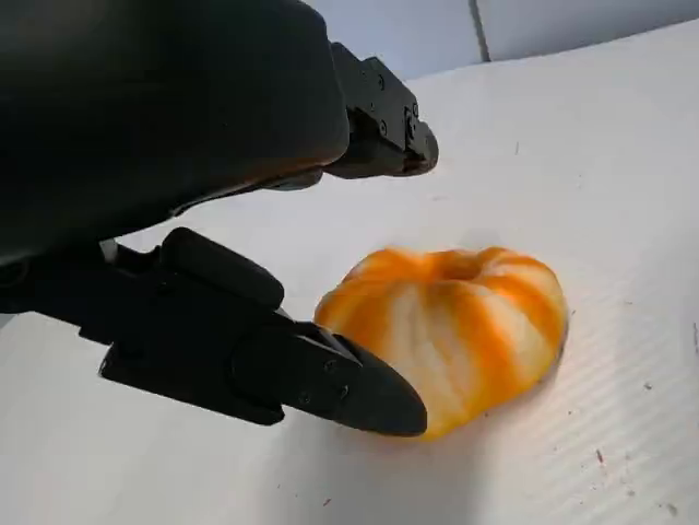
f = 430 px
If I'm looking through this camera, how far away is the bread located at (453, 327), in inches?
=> 6.3 inches
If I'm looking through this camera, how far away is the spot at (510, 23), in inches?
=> 15.2 inches
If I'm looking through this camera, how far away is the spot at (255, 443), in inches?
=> 8.6 inches
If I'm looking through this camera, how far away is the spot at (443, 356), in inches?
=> 6.2 inches
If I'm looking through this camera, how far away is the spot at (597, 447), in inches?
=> 6.0 inches
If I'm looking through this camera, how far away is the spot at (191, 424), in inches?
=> 9.7 inches
